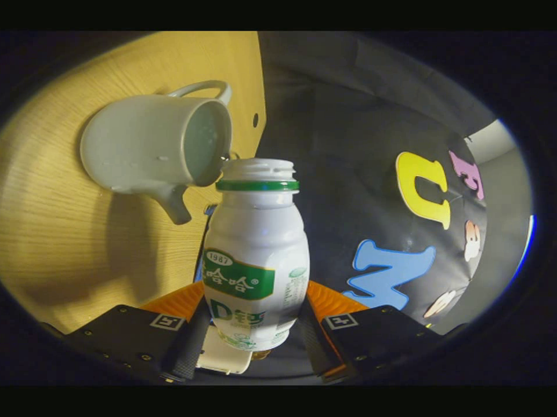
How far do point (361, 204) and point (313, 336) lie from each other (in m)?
0.487

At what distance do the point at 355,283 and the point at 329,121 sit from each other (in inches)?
24.61

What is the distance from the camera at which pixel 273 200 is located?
3.21 inches

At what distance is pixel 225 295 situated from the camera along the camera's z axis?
0.080m

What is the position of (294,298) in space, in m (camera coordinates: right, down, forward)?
(0.012, 0.060, 0.092)

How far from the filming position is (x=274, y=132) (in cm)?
58.5

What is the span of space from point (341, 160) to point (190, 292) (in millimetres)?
573

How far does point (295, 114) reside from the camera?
0.558 metres

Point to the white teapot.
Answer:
[143, 150]

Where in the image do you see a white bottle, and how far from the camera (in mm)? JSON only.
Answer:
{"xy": [256, 249], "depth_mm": 76}

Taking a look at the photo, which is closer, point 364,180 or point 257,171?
point 257,171

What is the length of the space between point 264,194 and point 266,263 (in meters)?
0.035

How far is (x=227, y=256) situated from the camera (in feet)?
0.248

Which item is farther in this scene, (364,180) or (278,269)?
(364,180)

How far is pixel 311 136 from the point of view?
58.1 cm

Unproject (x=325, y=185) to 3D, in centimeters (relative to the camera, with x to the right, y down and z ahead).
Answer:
(14.2, -7.8, 50.3)

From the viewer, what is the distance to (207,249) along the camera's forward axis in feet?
0.267

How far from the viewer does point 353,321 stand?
6.6cm
